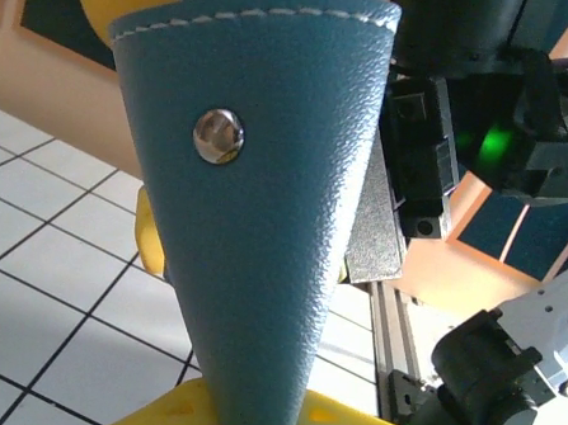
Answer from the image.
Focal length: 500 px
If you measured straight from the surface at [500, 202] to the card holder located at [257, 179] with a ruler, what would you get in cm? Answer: 72.1
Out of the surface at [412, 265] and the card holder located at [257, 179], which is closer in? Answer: card holder located at [257, 179]
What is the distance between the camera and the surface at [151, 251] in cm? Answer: 16.2
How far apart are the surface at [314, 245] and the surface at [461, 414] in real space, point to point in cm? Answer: 43.5
